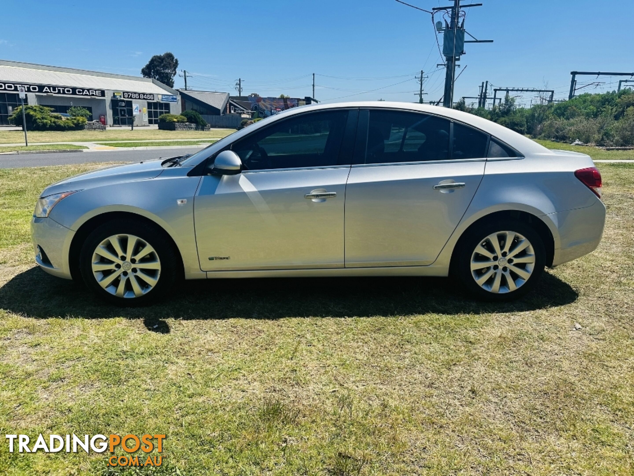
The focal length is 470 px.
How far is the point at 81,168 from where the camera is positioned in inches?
483

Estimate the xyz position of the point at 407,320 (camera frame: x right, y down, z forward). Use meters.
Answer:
(0.74, 0.67, 3.81)

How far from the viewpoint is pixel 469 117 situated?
414 cm

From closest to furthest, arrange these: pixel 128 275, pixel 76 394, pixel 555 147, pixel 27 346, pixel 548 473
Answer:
pixel 548 473 < pixel 76 394 < pixel 27 346 < pixel 128 275 < pixel 555 147

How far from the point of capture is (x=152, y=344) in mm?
3396

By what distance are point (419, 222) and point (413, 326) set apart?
0.86 meters

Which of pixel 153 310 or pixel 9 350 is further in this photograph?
pixel 153 310

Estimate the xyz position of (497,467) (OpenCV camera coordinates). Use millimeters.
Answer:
(876, 1110, 2262)

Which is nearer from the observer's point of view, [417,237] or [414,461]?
[414,461]

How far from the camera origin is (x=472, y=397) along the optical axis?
281cm

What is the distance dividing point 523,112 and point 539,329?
37967mm

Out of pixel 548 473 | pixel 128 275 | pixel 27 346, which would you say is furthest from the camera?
pixel 128 275

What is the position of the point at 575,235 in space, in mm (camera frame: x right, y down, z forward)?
(2254, -22, 4066)

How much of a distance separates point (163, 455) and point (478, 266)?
2.87m

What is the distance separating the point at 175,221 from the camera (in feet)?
12.6

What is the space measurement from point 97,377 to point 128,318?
89cm

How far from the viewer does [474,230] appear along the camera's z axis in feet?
13.0

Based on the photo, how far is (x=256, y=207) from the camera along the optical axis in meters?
3.82

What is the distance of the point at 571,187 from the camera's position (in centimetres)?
398

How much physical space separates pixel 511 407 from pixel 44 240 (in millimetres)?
3798

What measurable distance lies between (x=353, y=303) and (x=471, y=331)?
103 cm

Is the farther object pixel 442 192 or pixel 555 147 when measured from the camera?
pixel 555 147

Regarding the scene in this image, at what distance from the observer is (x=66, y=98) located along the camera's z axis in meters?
47.1
